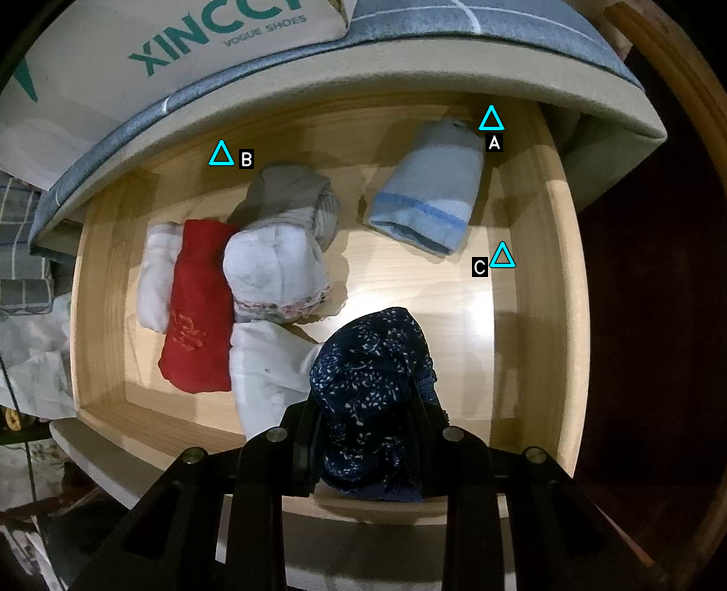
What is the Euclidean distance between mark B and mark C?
Approximately 11.3 inches
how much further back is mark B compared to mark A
Approximately 2.4 inches
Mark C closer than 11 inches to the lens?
Yes
